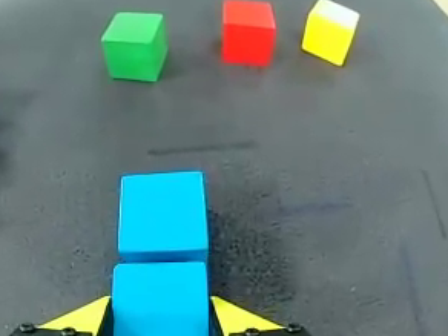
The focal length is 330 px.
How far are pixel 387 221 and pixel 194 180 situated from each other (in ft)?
0.324

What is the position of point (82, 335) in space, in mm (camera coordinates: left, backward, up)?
(35, -69, -43)

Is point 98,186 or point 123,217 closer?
point 123,217

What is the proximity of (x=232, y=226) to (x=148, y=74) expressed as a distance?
0.329 feet

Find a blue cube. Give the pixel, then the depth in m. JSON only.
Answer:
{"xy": [160, 303], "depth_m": 0.088}

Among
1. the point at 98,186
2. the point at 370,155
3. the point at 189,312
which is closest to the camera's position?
the point at 189,312

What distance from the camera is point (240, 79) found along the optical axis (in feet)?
0.620

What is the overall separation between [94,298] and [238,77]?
0.143 metres

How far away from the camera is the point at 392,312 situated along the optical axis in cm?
12.1

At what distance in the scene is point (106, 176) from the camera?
0.147 meters

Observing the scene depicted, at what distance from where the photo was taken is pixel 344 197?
5.91 inches

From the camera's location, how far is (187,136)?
164mm

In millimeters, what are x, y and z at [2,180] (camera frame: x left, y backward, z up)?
(115, -142, -5)

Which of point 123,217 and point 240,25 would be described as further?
point 240,25

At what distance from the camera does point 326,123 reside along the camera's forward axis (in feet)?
0.573

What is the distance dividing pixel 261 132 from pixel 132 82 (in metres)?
0.082

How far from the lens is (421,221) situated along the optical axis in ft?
0.478

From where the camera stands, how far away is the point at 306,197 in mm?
149
